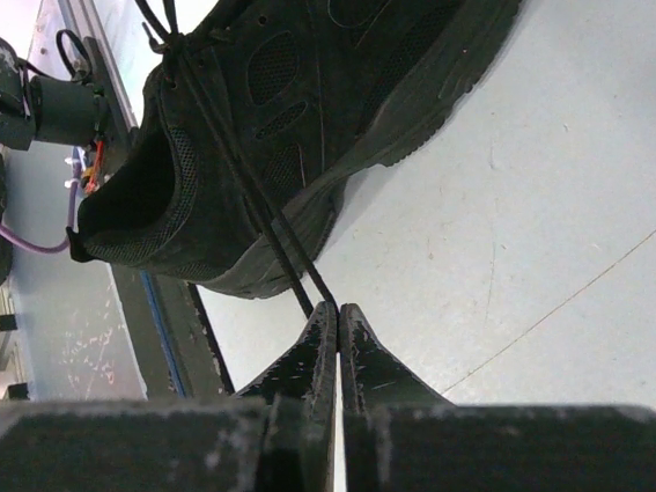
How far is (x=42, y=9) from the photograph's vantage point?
2.299 feet

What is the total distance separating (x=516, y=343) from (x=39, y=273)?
0.702 meters

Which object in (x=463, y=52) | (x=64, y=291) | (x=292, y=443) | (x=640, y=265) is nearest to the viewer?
(x=292, y=443)

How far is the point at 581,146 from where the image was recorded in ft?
0.614

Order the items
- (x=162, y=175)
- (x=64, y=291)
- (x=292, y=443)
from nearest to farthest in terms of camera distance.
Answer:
(x=292, y=443), (x=162, y=175), (x=64, y=291)

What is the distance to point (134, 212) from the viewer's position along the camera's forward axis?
0.252 m

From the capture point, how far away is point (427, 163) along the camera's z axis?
0.238 m

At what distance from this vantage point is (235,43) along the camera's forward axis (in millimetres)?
214

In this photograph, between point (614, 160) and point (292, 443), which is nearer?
point (292, 443)

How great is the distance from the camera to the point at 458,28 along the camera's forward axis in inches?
7.93

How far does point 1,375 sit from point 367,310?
849mm

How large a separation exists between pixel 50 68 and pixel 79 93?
23.2cm

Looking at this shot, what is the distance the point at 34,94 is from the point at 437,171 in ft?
1.351

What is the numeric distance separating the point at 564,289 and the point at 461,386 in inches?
2.57

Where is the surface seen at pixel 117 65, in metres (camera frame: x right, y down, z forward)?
(-0.214, -0.184, 0.513)

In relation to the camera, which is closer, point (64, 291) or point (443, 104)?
point (443, 104)

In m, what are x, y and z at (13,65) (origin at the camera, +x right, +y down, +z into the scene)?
(-0.277, -0.159, 0.444)

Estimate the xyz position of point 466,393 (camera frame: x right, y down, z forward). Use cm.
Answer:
(6.3, 6.7, 22.3)

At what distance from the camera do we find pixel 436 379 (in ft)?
0.769

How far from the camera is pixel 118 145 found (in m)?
0.491

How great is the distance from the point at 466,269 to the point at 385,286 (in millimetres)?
49

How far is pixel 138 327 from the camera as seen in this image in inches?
18.36

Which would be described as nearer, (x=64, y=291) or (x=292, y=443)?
(x=292, y=443)
